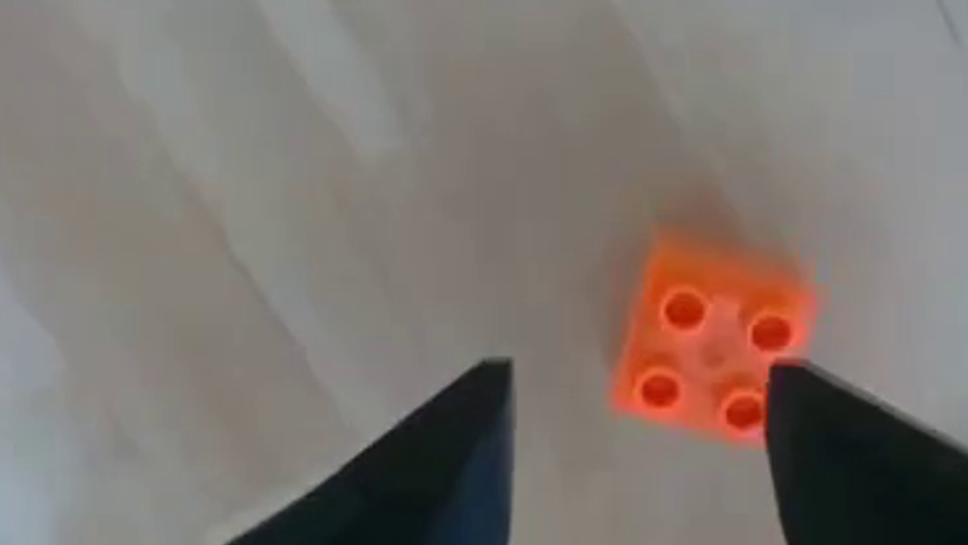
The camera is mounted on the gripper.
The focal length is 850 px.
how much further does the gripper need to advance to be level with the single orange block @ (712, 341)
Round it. 5 cm
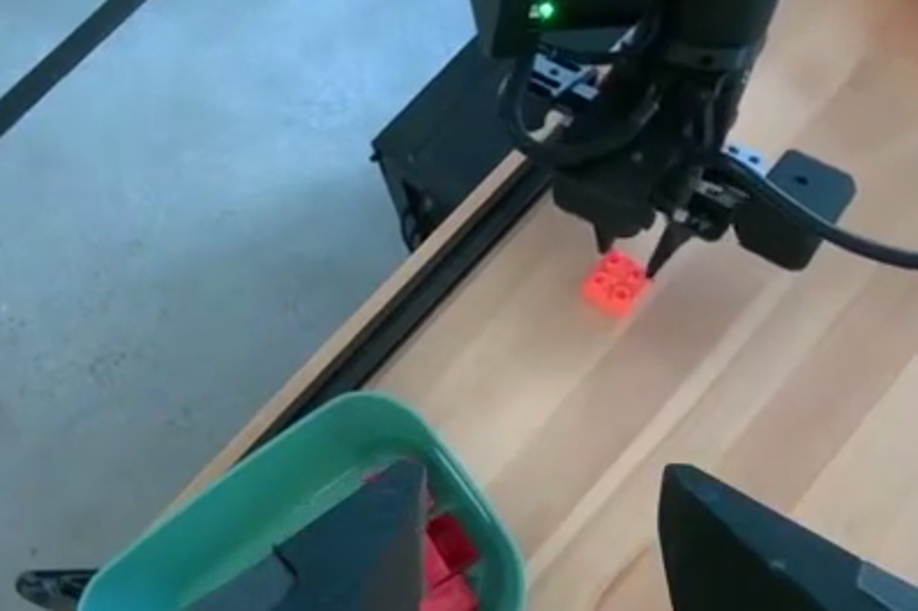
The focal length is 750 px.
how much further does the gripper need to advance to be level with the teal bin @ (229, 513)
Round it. 26 cm
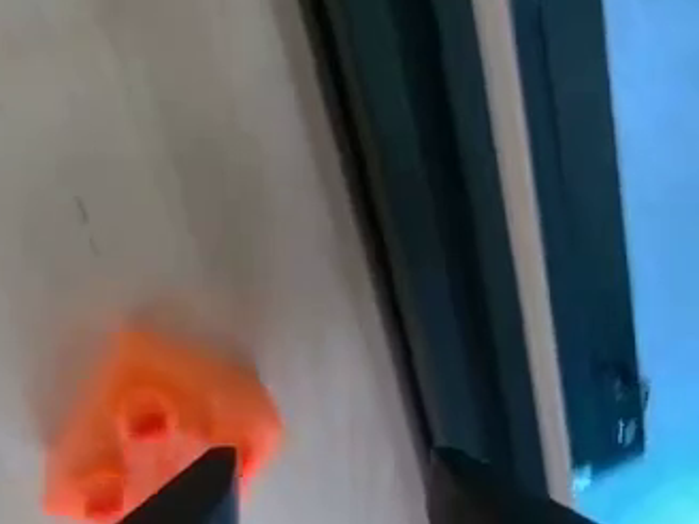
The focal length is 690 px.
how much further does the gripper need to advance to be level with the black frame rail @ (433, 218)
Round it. 3 cm
